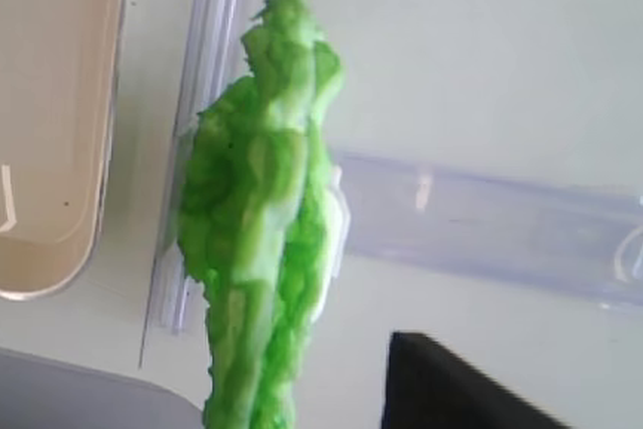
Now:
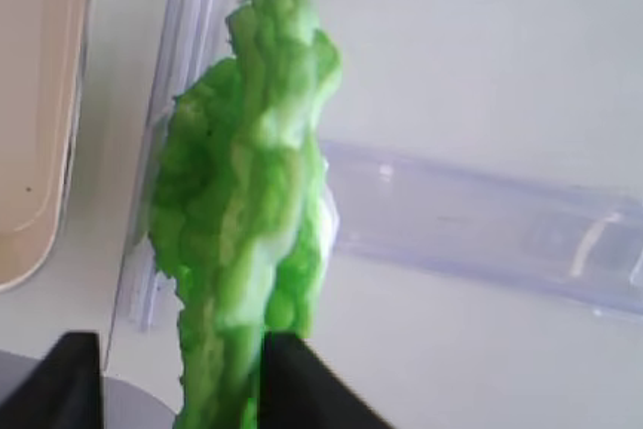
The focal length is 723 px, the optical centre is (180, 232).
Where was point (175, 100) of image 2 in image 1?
[199, 115]
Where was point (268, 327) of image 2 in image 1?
[281, 297]
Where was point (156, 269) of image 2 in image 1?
[185, 273]
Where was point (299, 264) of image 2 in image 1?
[307, 240]
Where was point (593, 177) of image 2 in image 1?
[590, 177]
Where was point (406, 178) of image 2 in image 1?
[414, 184]
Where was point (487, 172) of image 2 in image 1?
[491, 176]
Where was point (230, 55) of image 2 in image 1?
[248, 73]
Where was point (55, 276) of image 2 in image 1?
[92, 285]
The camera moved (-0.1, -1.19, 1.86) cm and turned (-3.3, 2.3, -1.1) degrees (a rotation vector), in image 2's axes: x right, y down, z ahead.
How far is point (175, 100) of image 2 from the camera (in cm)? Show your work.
Match in image 1: (199, 115)
Lens distortion: small
With the camera's turn undone = (199, 115) rotated by (3.3, -2.3, 1.1) degrees = (173, 72)
Shift in y = 72 - 100 = -28 px
Pixels from centre = 72 - 232 = -160 px
Depth = (focal length * move down - pixels from centre * move ahead) / shift = (723 * (-1.19) - (-160) * 1.86) / (-28) = (-860.37 - (-297.6)) / (-28) = -562.77 / (-28) = 20.1 cm
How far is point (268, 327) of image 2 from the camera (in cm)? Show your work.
Match in image 1: (281, 297)
Lens distortion: small
With the camera's turn undone = (281, 297) rotated by (3.3, -2.3, 1.1) degrees = (250, 257)
Shift in y = 257 - 327 = -70 px
Pixels from centre = 257 - 232 = 25 px
Depth = (focal length * move down - pixels from centre * move ahead) / shift = (723 * (-1.19) - 25 * 1.86) / (-70) = (-860.37 - 46.5) / (-70) = -906.87 / (-70) = 13.0 cm
